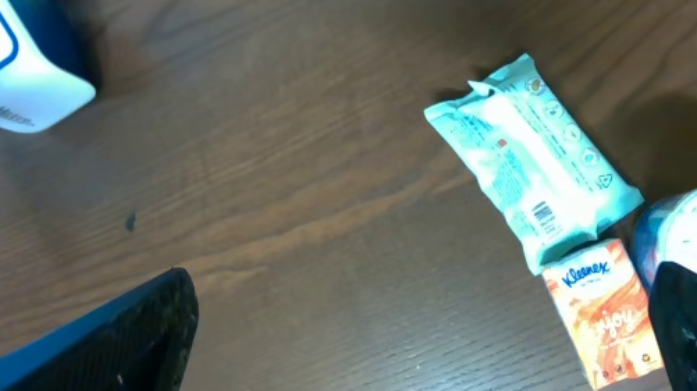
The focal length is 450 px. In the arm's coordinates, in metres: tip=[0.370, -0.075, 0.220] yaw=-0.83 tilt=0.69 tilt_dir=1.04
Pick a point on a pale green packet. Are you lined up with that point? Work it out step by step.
Pale green packet: at (559, 192)
Spot straight below the gripper: (494, 263)
Gap right in the image: about 0.045 m
Gap up in the image: about 0.046 m
Image right, in the arm's axes = (cos(yaw), sin(yaw)) = (cos(-0.83), sin(-0.83)) = (0.675, -0.738)
Image up, in the arm's axes = (-sin(yaw), cos(yaw)) = (0.738, 0.675)
Move = gap right * image right + gap up * image up = 0.045 * (0.675, -0.738) + 0.046 * (0.738, 0.675) = (0.064, -0.002) m
Goal = tip + move = (0.370, -0.075) + (0.064, -0.002) = (0.434, -0.077) m
Length of the move = sqrt(0.064^2 + (-0.002)^2) = 0.064 m
Lined up (within 0.02 m)? 0.064 >= 0.02, so no
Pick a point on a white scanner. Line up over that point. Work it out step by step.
White scanner: at (34, 81)
Spot straight below the gripper: (494, 263)
Gap right in the image: about -0.375 m
Gap up in the image: about 0.144 m
Image right, in the arm's axes = (cos(yaw), sin(yaw)) = (cos(-0.83), sin(-0.83)) = (0.675, -0.738)
Image up, in the arm's axes = (-sin(yaw), cos(yaw)) = (0.738, 0.675)
Move = gap right * image right + gap up * image up = -0.375 * (0.675, -0.738) + 0.144 * (0.738, 0.675) = (-0.147, 0.374) m
Goal = tip + move = (0.370, -0.075) + (-0.147, 0.374) = (0.223, 0.299) m
Length of the move = sqrt((-0.147)^2 + 0.374^2) = 0.402 m
Lined up before moving (within 0.02 m)? 0.402 >= 0.02, so no
